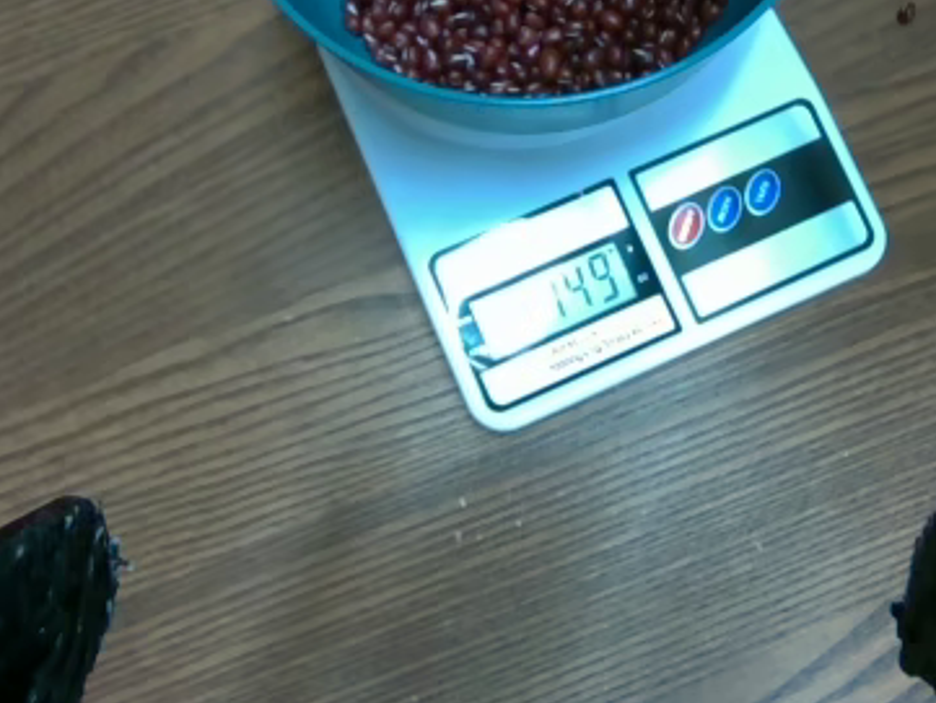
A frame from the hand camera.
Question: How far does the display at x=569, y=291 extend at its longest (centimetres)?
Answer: 5.2cm

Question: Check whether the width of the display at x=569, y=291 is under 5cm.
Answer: yep

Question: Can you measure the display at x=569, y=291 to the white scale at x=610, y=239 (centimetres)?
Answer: 2.2cm

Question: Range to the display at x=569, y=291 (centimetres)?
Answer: 27.9cm

